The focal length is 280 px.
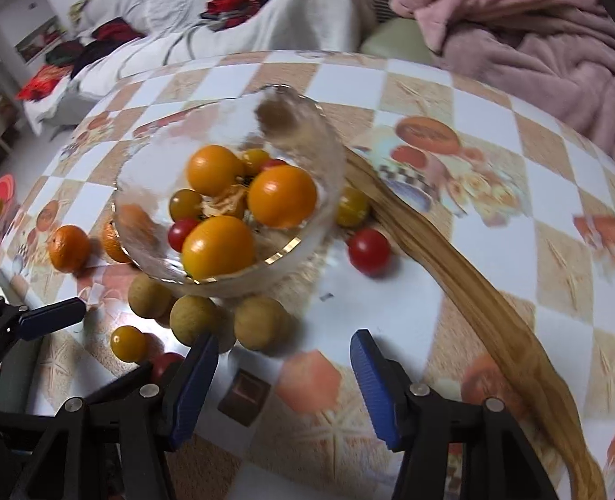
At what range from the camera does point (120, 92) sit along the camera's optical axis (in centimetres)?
31.3

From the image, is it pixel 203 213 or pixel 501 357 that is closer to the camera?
pixel 501 357

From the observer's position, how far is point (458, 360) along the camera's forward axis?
114 millimetres

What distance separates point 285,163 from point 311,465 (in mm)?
161

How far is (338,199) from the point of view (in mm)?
111

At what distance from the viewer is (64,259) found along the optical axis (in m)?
0.144

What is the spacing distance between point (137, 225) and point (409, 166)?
0.568 ft

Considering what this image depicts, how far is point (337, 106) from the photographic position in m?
0.207

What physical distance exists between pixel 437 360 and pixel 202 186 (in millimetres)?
158

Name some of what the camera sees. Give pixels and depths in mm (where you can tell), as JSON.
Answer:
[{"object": "small brown square", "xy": [246, 398], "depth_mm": 117}, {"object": "glass bowl", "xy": [328, 154]}, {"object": "long wooden strip", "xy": [468, 292], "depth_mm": 121}]

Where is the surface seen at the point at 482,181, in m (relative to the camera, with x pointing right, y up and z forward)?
(0.123, 0.050, 0.161)

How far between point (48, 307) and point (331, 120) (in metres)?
0.244

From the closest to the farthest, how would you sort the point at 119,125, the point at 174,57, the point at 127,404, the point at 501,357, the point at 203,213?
the point at 127,404 → the point at 501,357 → the point at 203,213 → the point at 119,125 → the point at 174,57

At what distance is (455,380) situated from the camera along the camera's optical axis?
0.360ft

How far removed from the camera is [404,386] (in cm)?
7.3

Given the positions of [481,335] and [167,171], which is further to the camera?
[167,171]

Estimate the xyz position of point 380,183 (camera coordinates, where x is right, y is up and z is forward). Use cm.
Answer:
(4.4, 4.0, 15.9)

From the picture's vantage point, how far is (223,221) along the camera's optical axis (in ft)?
0.410
